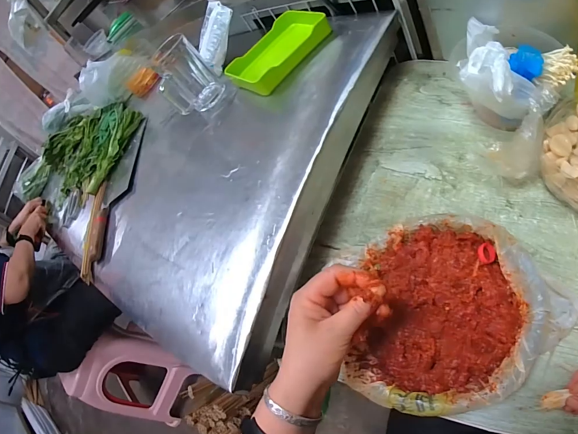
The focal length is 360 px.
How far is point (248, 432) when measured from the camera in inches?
11.80

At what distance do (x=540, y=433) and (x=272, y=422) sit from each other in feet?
0.943

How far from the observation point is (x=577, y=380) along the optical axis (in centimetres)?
22.9

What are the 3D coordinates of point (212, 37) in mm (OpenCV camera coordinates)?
(-174, -343, 631)

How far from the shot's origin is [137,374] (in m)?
1.375

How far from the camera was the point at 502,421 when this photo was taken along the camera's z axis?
0.290m

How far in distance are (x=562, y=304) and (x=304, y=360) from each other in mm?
284

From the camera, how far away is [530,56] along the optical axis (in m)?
0.333

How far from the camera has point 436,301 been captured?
34.4cm

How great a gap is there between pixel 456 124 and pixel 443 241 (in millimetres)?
225

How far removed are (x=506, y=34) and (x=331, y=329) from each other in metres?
0.487

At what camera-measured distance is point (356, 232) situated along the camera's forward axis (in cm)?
48.4

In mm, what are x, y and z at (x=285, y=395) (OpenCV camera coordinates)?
(-11, 152, 284)

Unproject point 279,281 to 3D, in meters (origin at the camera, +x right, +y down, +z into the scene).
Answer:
(-0.012, 0.072, 0.401)

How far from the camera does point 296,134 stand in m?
0.466

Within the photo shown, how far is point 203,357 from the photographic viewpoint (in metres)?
0.385
